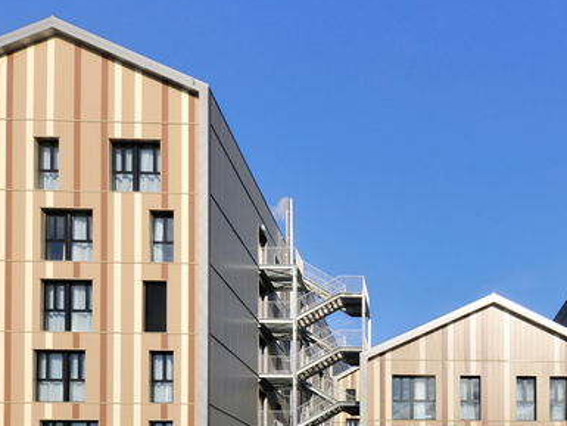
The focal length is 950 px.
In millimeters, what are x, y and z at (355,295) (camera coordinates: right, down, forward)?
(3674, 4207, 48416)

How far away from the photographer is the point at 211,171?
37.3 metres

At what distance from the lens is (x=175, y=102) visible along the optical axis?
3721 centimetres

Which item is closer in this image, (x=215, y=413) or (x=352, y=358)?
(x=215, y=413)

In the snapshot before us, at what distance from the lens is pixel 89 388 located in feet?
119

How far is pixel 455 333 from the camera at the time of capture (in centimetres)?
4238

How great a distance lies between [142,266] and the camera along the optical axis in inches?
1444

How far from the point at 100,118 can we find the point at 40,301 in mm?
7223

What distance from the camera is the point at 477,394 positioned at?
1656 inches

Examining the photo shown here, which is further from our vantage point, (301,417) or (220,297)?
(301,417)

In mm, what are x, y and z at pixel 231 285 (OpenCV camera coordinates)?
(-2202, 3119, 41529)

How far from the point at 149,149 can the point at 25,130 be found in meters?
4.60

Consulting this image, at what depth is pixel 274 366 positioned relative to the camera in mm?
52112

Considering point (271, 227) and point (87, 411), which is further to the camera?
point (271, 227)

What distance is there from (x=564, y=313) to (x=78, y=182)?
34.0 m

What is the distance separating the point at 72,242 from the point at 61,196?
1.78 meters

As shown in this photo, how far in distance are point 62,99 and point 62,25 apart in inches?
110

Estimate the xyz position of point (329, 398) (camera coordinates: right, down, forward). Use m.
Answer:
(2.32, 9.43, 48.29)

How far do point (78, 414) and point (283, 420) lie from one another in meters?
20.3

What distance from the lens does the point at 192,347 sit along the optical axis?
3631 centimetres

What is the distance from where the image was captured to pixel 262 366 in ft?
166
